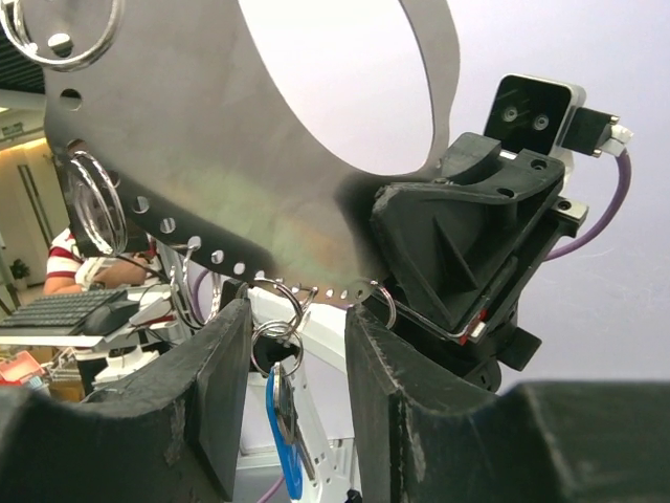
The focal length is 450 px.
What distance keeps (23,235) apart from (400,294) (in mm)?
5854

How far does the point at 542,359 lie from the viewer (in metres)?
0.819

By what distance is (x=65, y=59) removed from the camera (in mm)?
83

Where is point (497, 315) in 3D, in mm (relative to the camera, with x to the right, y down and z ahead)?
(78, 31, 221)

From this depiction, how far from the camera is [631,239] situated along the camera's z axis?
0.749 m

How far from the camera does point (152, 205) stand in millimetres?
107

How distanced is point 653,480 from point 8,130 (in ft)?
20.529

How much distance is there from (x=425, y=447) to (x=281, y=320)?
1.326ft

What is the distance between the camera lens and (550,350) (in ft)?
2.667

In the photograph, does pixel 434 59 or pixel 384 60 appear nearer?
pixel 434 59

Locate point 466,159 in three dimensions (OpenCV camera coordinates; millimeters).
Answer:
(65, -46, 231)

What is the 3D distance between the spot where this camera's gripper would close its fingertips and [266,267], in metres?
0.018

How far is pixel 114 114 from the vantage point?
0.302 feet

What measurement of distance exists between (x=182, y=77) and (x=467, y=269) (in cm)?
14.6

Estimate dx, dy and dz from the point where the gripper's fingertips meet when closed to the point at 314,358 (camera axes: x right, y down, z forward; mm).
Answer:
(-28, 187, 721)

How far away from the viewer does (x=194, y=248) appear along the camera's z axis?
12.2 cm

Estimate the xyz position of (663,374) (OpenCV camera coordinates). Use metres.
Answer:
(0.558, 0.210, 0.800)

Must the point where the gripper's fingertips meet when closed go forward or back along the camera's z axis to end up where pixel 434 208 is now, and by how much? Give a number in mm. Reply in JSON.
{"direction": "forward", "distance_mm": 32}

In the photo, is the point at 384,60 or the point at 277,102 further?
the point at 384,60

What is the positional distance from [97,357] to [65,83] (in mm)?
1671

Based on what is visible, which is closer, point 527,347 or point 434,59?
point 434,59

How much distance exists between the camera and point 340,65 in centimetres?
72.8

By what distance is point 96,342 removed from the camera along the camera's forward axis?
0.668 m

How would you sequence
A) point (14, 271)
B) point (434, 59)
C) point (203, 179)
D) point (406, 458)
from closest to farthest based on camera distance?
point (406, 458)
point (203, 179)
point (434, 59)
point (14, 271)

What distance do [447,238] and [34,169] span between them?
5923 millimetres

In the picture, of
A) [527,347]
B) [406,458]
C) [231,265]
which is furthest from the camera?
[527,347]

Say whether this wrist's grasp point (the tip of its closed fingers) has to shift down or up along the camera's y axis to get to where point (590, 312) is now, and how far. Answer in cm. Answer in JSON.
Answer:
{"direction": "down", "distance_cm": 8.4}
